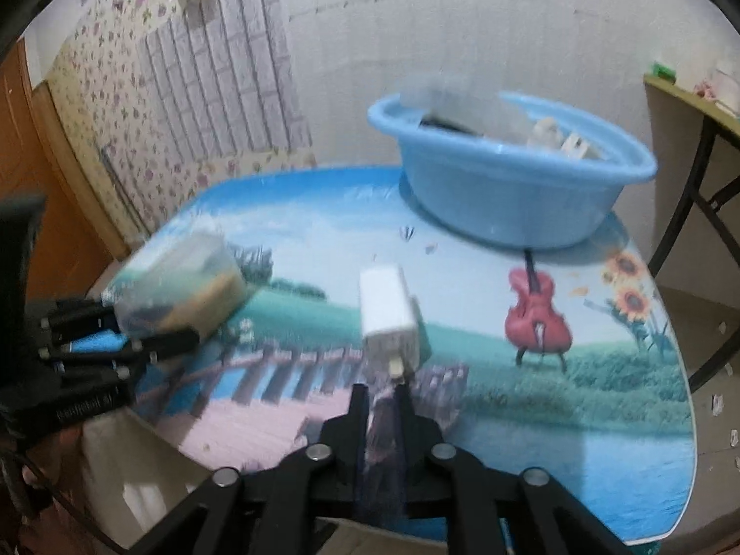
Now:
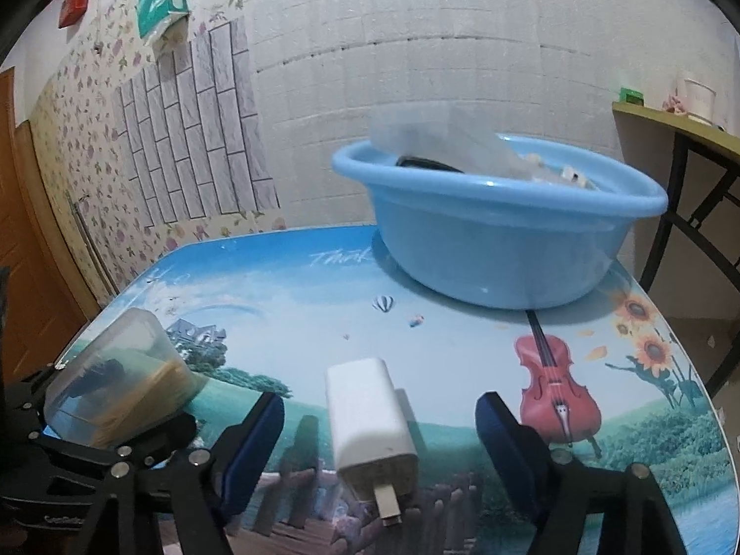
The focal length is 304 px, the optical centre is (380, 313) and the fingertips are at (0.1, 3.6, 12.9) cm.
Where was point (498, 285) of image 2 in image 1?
[501, 226]
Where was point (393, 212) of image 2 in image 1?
[415, 160]
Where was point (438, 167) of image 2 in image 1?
[455, 128]
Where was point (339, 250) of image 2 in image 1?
[369, 185]
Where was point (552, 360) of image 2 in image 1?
[538, 289]
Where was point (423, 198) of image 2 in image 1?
[439, 151]
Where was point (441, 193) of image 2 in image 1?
[454, 153]
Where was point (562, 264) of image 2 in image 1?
[557, 214]
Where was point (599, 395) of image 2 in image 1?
[574, 324]
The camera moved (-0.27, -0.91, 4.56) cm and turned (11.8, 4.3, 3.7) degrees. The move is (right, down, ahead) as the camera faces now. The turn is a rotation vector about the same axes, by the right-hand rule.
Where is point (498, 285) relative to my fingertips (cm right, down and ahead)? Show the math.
Match in image 1: (501, 226)
Lens distortion: too large to triangulate
Depth ≈ 16.0 cm
Right of the camera ≈ 6.6 cm
Down from the camera ≈ -1.6 cm
From the fingertips = (right, down, depth) - fingertips = (6.6, -1.6, 16.0) - (0.1, 3.6, 12.9) = (6.5, -5.2, 3.1) cm
Is that point where the fingertips would close? no
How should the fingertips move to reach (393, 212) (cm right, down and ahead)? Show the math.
Match in image 1: (415, 160)
Lens distortion: too large to triangulate
Depth ≈ 16.3 cm
Right of the camera ≈ 0.7 cm
Down from the camera ≈ -5.6 cm
From the fingertips = (right, down, depth) - fingertips = (0.7, -5.6, 16.3) - (0.1, 3.6, 12.9) = (0.6, -9.2, 3.4) cm
Is that point where the fingertips would close? no
